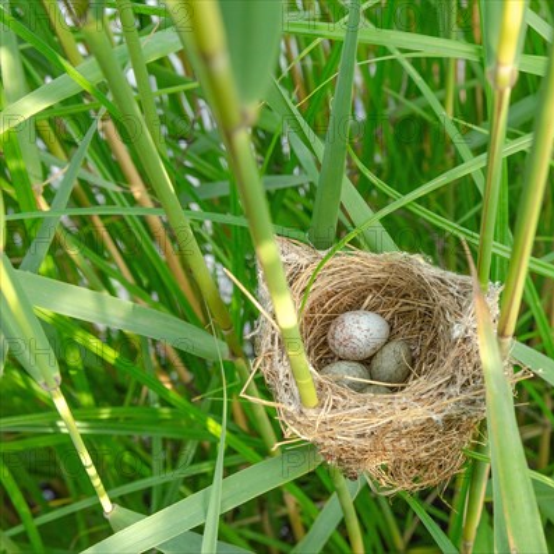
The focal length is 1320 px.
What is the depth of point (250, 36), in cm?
24.9
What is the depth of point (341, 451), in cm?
39.0
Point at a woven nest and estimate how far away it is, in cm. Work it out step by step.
Pixel: (401, 415)
Opposite edges: (303, 244), (440, 482)
Apparent size = √((440 − 303)² + (482 − 244)²) = 275 px
True size ≈ 8.4 cm
Distance from the camera = focal length × true size ÷ apparent size = 1320 × 8.4 ÷ 275 = 40.3 cm
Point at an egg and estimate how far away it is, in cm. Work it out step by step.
Pixel: (357, 335)
Opposite edges: (328, 342), (388, 325)
Apparent size = √((388 − 328)² + (342 − 325)²) = 62 px
True size ≈ 2.2 cm
Distance from the camera = focal length × true size ÷ apparent size = 1320 × 2.2 ÷ 62 = 46.8 cm
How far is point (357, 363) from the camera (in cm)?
48.6
